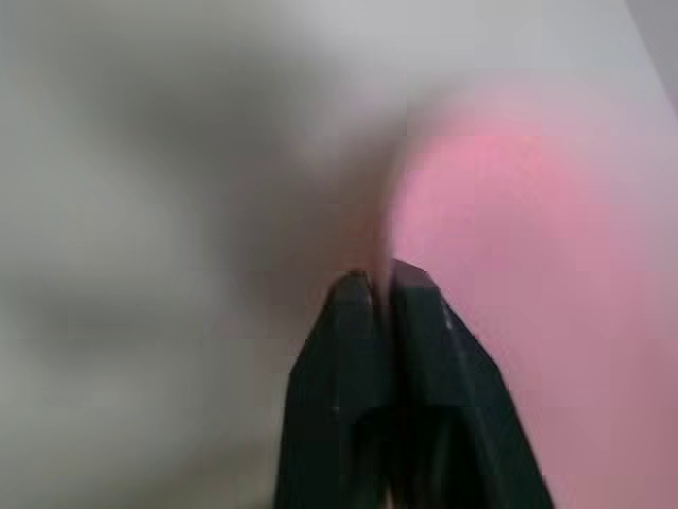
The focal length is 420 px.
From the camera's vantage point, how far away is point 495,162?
0.144 metres

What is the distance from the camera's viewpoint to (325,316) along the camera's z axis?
74 mm

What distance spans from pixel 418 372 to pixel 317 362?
0.016 m

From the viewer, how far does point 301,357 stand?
6.7cm

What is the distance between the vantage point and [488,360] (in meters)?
0.066

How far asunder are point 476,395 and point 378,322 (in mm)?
21

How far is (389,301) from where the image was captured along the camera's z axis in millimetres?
79

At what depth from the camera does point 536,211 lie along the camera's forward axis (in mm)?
158

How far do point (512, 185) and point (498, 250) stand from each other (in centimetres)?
2.6

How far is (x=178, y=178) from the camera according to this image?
117 mm

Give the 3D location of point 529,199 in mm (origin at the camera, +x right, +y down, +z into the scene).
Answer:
(73, -20, 156)

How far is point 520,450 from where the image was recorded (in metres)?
0.056

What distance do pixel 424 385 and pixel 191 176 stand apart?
0.293 ft

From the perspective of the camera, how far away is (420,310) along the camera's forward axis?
0.072m

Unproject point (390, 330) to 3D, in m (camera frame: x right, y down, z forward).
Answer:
(0.010, 0.014, 0.075)

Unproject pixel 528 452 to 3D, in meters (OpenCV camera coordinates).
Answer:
(0.026, 0.027, 0.056)
